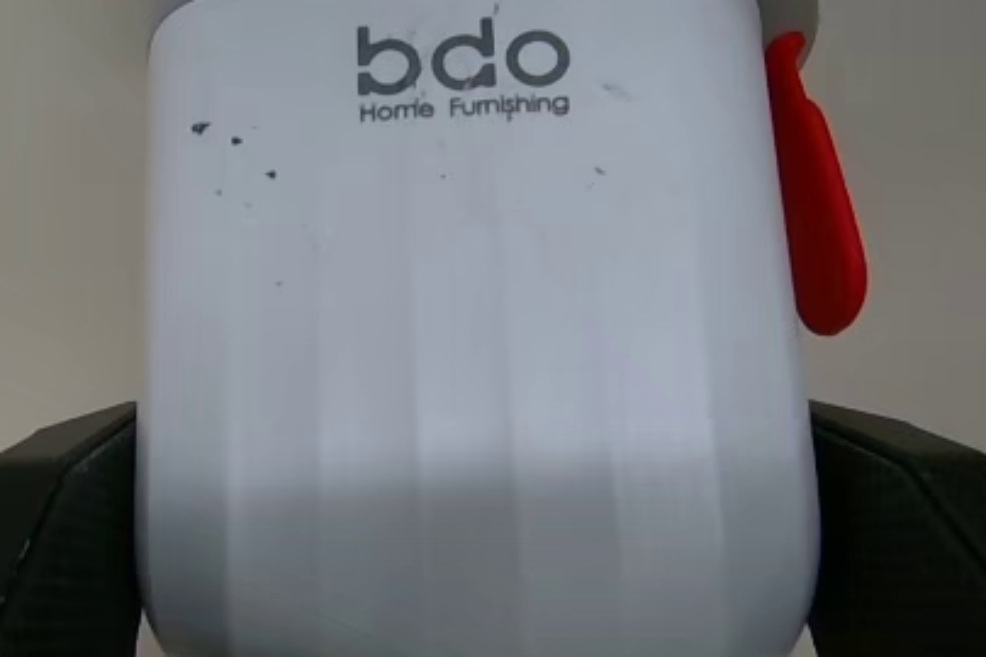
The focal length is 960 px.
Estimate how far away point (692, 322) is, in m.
0.080
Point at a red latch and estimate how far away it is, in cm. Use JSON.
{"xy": [816, 208], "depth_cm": 9.7}
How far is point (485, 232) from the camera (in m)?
0.083
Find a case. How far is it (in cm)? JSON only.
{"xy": [475, 329], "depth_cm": 8.1}
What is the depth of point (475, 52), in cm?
8.6
